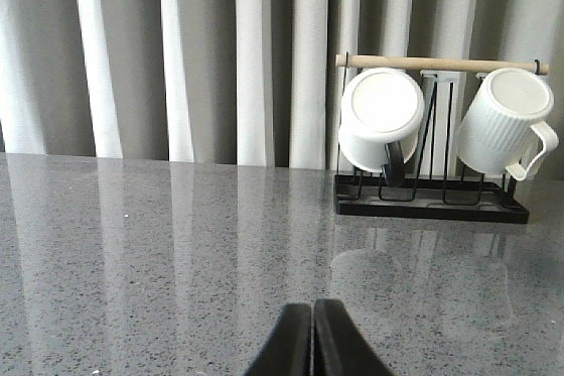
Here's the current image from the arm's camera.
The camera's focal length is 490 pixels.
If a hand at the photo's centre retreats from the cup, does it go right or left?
Left.
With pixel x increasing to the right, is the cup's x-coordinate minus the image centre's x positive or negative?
Positive.
